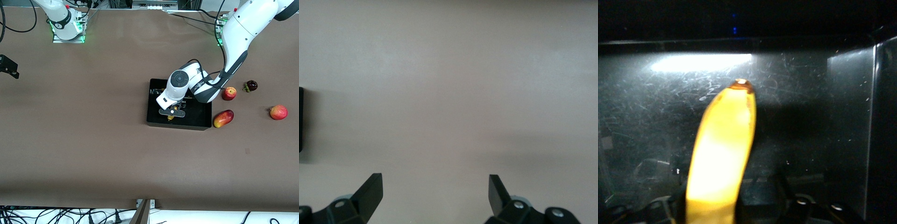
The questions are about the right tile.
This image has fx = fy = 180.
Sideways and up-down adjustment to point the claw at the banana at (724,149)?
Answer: 0.004 meters left and 0.046 meters up
